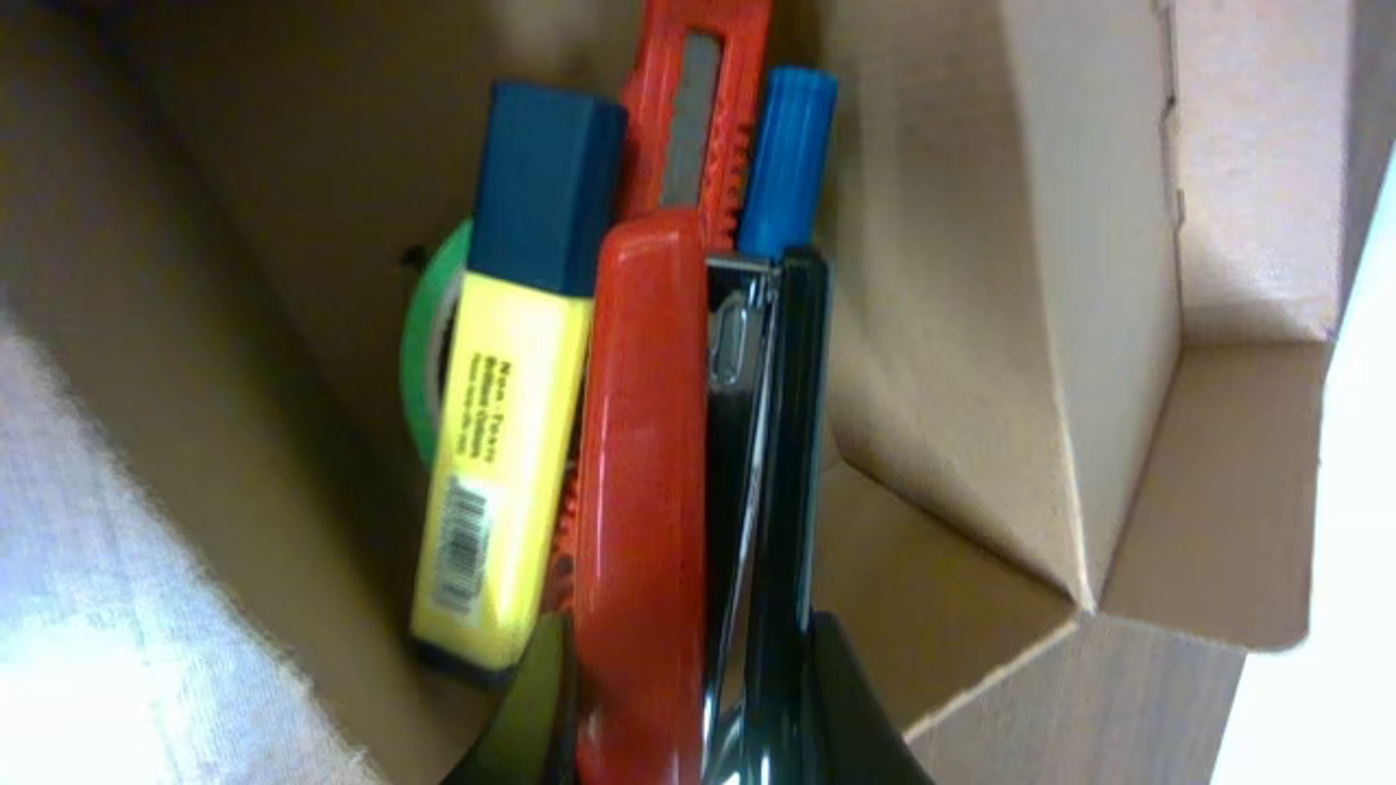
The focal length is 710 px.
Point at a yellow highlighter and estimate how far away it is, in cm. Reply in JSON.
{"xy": [550, 171], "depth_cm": 12.2}
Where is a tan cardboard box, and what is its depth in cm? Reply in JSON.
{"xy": [1102, 192], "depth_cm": 15.7}
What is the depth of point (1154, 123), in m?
0.191
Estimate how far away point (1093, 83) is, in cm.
15.0
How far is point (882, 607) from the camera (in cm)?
17.9
